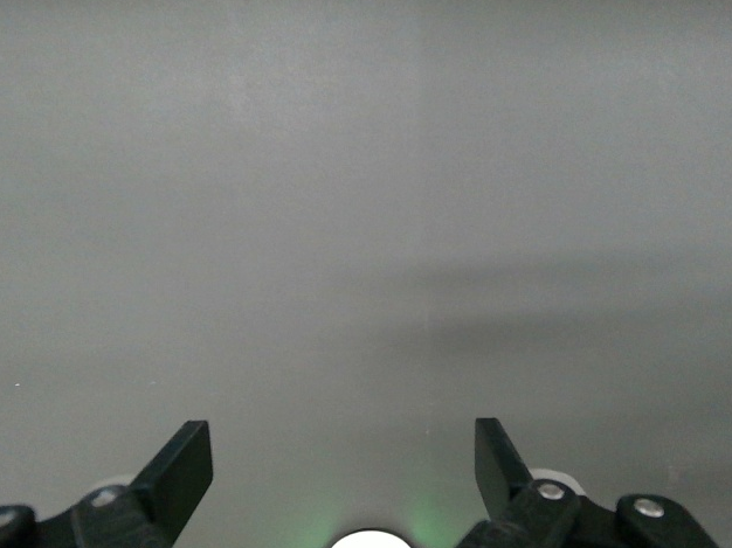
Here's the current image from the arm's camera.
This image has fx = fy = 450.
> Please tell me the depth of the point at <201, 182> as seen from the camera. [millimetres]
555 mm.
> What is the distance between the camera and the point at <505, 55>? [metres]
0.515 m.
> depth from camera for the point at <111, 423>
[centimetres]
63.7 cm.
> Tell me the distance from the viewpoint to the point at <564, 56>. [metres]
0.514 m.
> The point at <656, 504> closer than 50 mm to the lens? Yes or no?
No.
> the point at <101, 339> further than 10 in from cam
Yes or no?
Yes.
